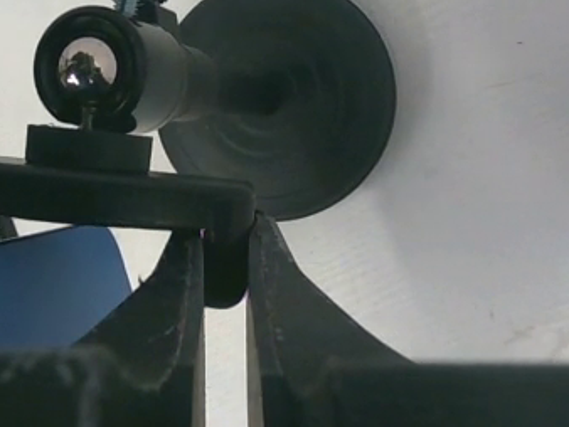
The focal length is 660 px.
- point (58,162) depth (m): 0.126
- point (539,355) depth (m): 0.290
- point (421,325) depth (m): 0.305
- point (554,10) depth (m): 0.277
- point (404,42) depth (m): 0.298
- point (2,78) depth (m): 0.375
